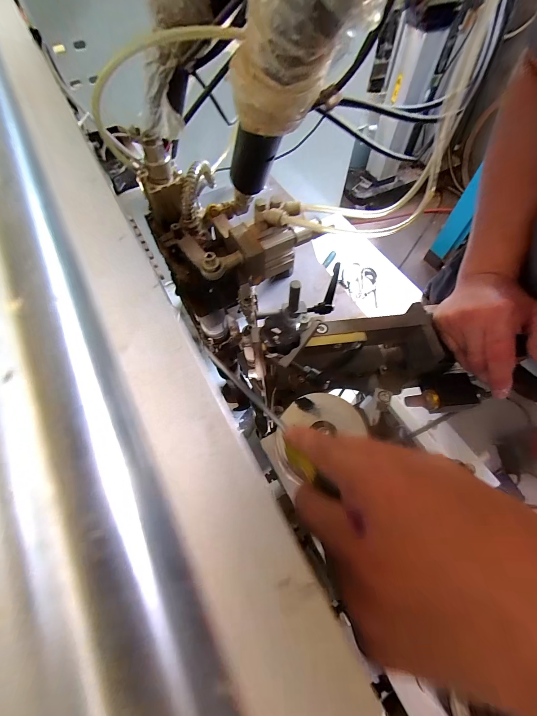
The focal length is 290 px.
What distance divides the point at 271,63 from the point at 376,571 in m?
0.315

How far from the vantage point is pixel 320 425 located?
306 mm

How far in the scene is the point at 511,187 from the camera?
0.331 metres

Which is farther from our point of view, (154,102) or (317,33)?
(154,102)

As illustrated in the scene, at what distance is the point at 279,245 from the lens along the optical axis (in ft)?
0.912

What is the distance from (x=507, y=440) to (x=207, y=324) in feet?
2.286

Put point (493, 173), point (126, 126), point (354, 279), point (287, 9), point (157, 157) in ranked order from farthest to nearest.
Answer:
point (354, 279) → point (126, 126) → point (493, 173) → point (157, 157) → point (287, 9)

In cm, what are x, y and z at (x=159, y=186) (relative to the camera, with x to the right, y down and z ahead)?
(-11.8, -18.6, 30.9)

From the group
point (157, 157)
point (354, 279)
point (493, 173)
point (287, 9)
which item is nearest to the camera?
point (287, 9)

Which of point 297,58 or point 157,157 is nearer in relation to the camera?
point 297,58

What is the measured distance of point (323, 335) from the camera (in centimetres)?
32.0

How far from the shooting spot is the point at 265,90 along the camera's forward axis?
22.0cm

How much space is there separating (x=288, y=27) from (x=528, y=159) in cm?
29.9

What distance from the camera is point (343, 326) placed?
326 mm

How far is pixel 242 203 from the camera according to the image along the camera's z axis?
1.254 ft

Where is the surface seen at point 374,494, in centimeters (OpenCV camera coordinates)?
(4.7, 6.1, 12.8)

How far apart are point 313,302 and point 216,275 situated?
0.223m

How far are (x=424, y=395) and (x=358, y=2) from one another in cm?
33.1

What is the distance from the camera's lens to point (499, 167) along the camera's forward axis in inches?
12.96

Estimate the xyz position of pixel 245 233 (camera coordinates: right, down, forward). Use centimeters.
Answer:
(-2.3, -12.2, 28.1)

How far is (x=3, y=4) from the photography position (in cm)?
38.4

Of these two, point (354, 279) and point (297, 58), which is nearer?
point (297, 58)

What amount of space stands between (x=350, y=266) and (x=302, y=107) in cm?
67.8
